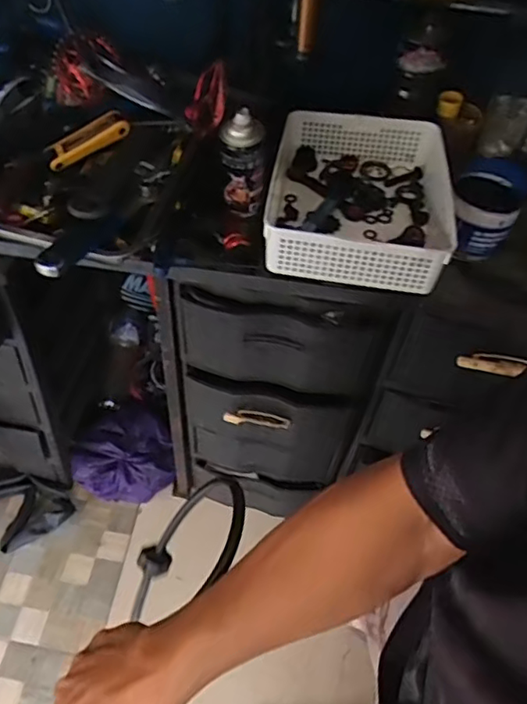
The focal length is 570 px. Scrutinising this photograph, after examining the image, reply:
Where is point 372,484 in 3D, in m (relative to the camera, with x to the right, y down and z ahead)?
(0.073, 0.087, 0.402)

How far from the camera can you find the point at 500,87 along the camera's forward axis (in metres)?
0.937

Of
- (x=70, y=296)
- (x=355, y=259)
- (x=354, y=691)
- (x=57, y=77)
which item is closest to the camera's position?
(x=355, y=259)

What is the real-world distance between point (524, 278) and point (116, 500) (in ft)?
3.569

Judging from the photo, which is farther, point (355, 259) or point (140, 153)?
point (140, 153)

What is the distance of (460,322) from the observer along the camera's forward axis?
2.713 ft

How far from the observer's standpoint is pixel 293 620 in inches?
15.97

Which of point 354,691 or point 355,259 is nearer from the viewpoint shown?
point 355,259

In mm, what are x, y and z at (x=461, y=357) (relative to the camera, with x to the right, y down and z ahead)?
(297, 5, 886)

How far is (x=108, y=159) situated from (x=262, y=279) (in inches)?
11.69

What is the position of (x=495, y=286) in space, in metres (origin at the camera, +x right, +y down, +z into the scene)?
(0.328, -0.096, 0.827)

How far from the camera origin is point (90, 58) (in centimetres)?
84.3

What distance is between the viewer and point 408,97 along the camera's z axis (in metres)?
0.895

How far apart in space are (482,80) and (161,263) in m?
0.609

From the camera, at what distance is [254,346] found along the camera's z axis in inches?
36.38

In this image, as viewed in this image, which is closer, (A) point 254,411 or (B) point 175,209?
(B) point 175,209

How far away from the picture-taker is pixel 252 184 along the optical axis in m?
0.822

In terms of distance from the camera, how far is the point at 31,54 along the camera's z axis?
945 mm

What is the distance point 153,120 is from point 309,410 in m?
0.559

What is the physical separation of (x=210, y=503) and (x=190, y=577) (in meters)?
0.175

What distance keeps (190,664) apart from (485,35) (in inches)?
36.74

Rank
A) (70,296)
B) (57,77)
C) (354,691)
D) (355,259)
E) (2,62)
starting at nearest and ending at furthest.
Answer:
(355,259), (57,77), (2,62), (354,691), (70,296)

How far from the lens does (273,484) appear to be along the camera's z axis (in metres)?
1.356
